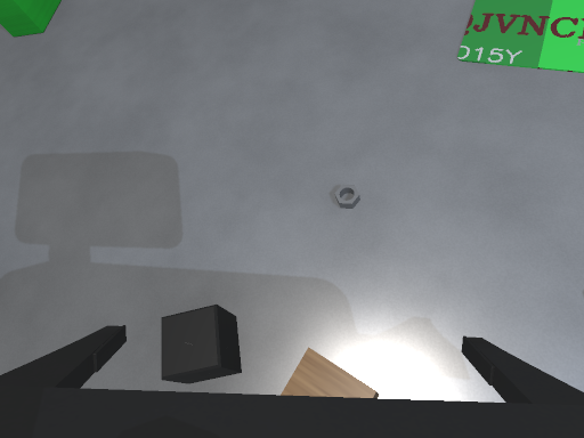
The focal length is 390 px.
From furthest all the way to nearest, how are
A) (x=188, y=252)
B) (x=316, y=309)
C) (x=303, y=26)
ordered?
1. (x=303, y=26)
2. (x=188, y=252)
3. (x=316, y=309)

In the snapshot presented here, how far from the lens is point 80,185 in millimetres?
222

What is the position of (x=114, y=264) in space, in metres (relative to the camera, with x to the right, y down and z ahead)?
(-0.088, 0.022, 0.192)

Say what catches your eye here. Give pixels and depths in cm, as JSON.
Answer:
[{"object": "cube", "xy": [200, 345], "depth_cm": 14.0}, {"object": "nut", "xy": [345, 191], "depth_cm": 17.7}, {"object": "card", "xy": [526, 34], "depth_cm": 19.4}]

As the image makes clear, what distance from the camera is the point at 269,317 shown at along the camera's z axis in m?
0.16

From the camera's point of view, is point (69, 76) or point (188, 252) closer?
point (188, 252)

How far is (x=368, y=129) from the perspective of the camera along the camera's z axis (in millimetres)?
192

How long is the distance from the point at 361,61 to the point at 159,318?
0.17m

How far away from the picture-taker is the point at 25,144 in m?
0.25

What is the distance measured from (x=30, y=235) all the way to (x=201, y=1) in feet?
0.62

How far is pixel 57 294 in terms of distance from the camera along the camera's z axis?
19.2 centimetres

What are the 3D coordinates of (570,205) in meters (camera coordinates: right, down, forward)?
(0.110, -0.005, 0.153)

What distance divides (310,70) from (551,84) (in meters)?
0.12

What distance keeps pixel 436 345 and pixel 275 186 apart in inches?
3.90

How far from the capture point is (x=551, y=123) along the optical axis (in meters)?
0.17

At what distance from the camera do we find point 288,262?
0.561 feet

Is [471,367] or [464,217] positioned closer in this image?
[471,367]

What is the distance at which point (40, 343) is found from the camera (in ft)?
0.60
